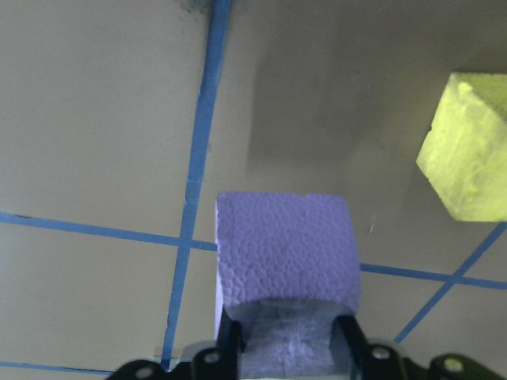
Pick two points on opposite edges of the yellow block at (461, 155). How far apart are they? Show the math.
Real size ≈ 8.0 cm
Edge pixels: (461, 74), (461, 219)
Apparent size = 219 - 74 = 145 px
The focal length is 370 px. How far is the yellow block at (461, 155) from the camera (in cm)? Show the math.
Distance from the camera = focal length × real size / apparent size = 370 × 8.0 / 145 = 20.4 cm
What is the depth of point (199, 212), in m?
0.268
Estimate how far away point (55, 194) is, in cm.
25.3
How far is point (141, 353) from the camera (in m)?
0.395
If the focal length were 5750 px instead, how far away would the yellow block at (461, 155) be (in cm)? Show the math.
Distance from the camera = focal length × real size / apparent size = 5750 × 8.0 / 145 = 317.2 cm
